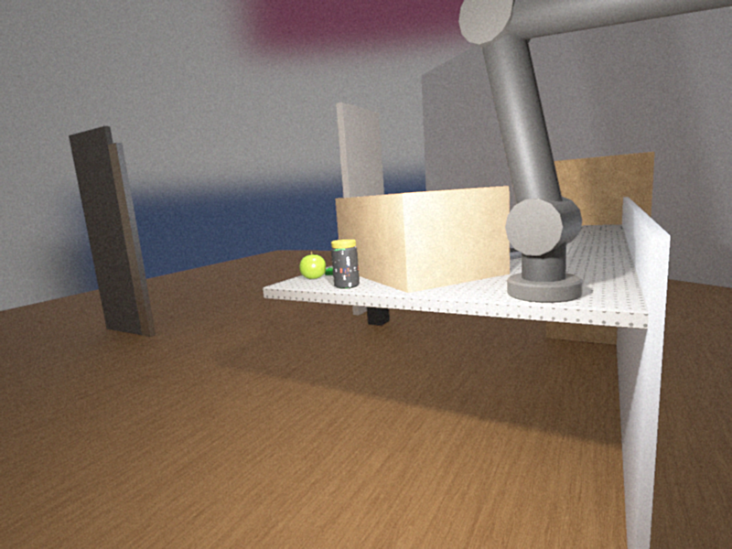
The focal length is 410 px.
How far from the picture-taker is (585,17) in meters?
0.651

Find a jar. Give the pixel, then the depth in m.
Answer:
(345, 263), 1.002 m

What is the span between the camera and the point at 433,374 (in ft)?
6.279

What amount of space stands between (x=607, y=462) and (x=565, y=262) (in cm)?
80.8

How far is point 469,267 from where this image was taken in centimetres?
99.4

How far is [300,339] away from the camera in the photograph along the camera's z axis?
8.283 feet

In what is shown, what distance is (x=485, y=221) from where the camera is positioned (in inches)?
39.17

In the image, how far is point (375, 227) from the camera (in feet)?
3.375

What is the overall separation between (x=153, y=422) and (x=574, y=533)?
1.516 metres

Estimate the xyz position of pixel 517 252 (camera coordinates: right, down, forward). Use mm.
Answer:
(481, -71, 1314)

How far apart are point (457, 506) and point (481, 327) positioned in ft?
4.960

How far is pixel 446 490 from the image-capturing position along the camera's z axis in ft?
3.835

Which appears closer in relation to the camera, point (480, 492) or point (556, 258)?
point (556, 258)

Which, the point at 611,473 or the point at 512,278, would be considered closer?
the point at 512,278

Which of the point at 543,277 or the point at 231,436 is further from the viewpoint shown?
the point at 231,436

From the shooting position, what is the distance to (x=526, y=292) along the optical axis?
788 millimetres

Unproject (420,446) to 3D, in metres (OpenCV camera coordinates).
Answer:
(0.182, 0.574, 1.384)

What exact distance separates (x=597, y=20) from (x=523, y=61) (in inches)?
5.38
